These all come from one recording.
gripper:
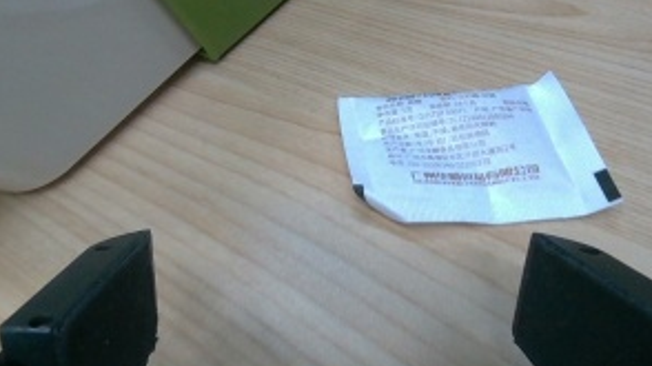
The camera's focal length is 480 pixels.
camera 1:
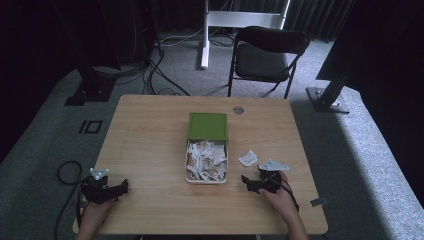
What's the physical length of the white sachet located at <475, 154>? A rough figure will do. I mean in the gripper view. Estimated 71 mm.
